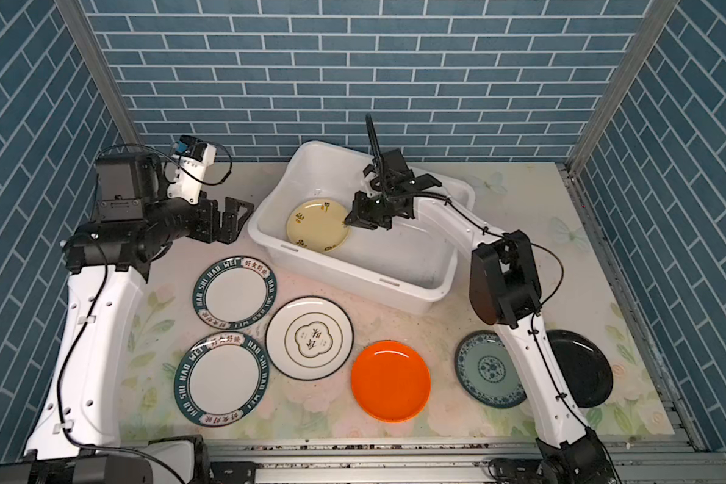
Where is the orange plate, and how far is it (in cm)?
(391, 382), 85.2 cm
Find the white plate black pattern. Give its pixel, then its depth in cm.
(309, 337), 91.6 cm
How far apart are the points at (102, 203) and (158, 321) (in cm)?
48.2
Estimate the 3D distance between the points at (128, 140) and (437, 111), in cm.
80.6
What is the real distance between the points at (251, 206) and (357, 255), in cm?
40.8
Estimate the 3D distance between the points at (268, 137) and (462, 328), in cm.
67.9
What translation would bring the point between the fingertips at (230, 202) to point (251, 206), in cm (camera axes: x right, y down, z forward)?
4.2, 0.7, -3.4
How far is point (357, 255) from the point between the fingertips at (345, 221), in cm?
8.4
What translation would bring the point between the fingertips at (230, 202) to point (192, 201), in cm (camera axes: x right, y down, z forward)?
-2.8, 0.0, -10.1
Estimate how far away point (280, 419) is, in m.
0.823
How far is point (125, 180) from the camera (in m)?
0.533
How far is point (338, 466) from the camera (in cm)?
78.1
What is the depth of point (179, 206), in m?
0.625
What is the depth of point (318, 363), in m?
0.877
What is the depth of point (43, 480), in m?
0.392
